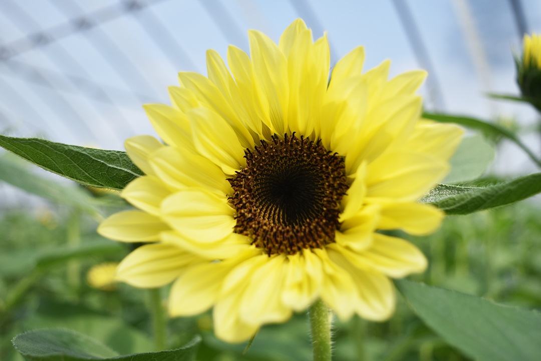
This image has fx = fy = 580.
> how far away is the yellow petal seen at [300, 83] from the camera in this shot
The range from the camera to the yellow petal seen at [300, 83] is 223 millimetres.
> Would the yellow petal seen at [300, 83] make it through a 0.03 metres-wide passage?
yes
